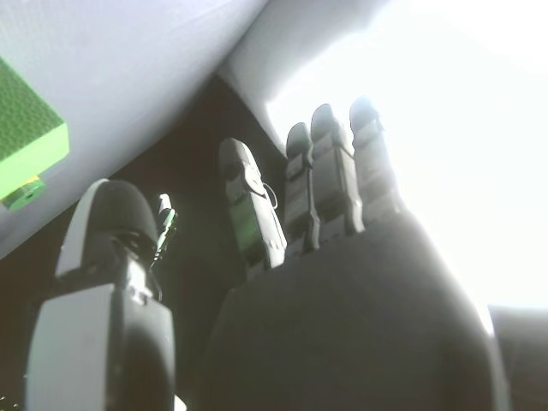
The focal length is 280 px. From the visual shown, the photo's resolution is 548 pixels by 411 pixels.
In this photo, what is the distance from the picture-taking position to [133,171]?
2.634 feet

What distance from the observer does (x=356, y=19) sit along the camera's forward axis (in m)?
0.41

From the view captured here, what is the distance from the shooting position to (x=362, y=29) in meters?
0.41
